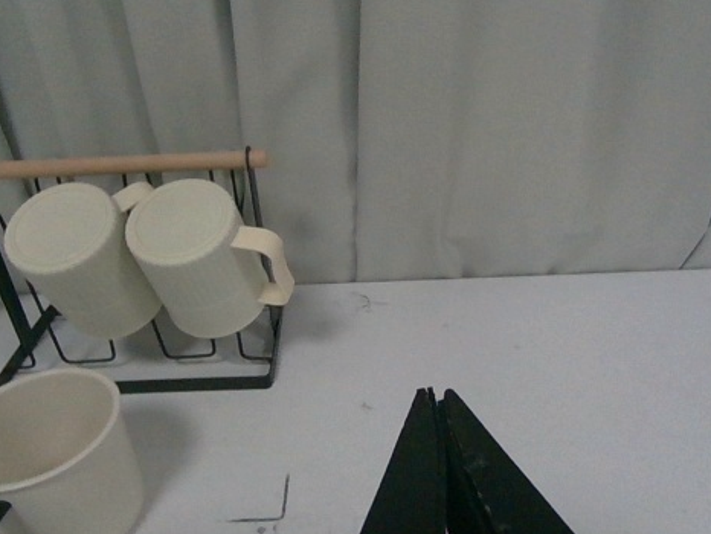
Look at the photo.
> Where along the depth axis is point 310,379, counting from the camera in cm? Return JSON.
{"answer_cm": 50.3}
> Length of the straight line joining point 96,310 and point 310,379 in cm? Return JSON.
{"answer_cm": 17.5}
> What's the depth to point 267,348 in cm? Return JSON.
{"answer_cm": 52.9}
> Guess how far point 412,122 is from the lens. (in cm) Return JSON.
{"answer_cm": 50.0}
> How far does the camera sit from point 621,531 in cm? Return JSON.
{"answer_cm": 37.9}
